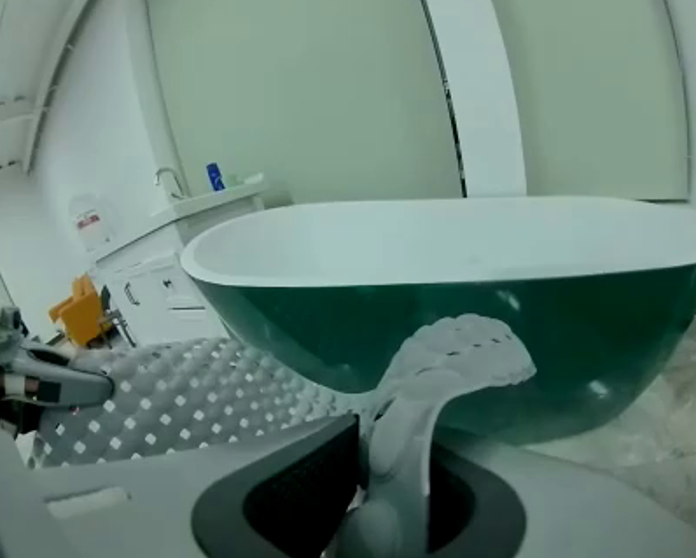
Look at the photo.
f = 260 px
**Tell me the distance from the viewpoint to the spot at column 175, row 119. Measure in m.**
1.35 metres

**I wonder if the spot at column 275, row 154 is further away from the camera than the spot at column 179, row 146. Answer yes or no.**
no

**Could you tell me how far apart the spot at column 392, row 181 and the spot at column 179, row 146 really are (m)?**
1.34 metres

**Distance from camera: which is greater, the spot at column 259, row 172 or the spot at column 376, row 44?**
the spot at column 259, row 172

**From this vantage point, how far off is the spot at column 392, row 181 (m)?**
1.05 metres

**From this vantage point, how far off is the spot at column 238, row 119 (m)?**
1.20 metres

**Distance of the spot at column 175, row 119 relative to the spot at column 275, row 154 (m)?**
0.81 metres

